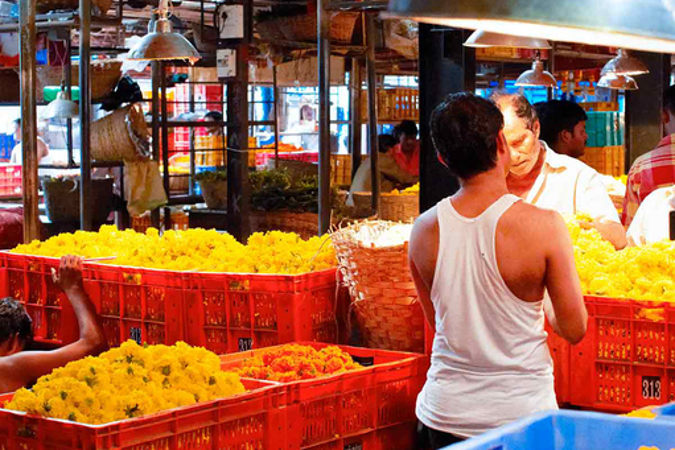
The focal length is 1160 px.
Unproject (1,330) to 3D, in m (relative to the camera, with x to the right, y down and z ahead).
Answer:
(-1.50, 0.47, 5.22)

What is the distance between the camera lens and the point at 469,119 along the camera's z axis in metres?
3.70

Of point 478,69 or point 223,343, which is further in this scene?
point 478,69

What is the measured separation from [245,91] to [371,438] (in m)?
5.56

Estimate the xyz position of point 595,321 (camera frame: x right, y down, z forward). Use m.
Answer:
(1.09, 0.41, 4.89)

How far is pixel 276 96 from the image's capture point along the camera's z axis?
40.6 ft

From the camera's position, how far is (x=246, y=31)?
1014 cm

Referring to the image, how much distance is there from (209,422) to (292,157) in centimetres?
1151

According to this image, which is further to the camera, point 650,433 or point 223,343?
point 223,343

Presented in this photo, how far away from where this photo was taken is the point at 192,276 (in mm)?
5962

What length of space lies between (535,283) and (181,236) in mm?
3216

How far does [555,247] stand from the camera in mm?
3670

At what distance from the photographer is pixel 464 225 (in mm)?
3775

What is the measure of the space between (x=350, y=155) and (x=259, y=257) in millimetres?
7871

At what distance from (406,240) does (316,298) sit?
2.39 ft

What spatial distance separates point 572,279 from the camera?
3.73 metres

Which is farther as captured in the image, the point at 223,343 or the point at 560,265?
the point at 223,343

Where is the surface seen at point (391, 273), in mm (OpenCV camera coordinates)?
(250, 226, 5347)

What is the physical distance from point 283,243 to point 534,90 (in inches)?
558

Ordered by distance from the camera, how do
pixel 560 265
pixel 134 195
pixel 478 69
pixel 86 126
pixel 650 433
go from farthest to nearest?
pixel 478 69
pixel 134 195
pixel 86 126
pixel 560 265
pixel 650 433

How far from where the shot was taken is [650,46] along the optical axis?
2.32 m

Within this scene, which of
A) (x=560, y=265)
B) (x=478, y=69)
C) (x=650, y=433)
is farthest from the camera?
(x=478, y=69)

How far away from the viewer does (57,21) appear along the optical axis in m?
8.57
